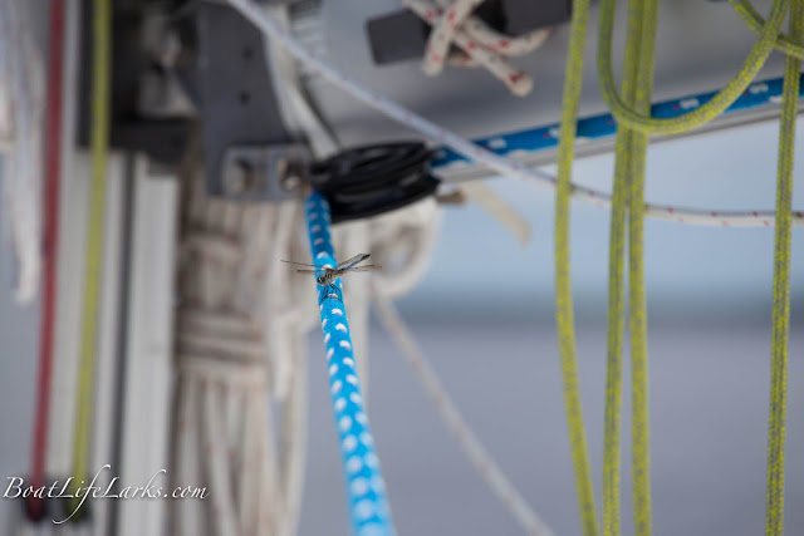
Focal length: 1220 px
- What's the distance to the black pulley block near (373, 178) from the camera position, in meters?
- The camera is 0.790 meters from the black pulley block near (373, 178).
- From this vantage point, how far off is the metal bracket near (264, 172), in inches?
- Around 35.3 inches.
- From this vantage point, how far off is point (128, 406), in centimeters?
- The camera is 101.0 centimeters from point (128, 406).
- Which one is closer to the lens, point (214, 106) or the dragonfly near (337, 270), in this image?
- Looks like the dragonfly near (337, 270).
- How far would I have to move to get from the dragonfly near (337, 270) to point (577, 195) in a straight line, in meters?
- ~0.192 meters
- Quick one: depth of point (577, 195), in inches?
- 28.2 inches, roughly.
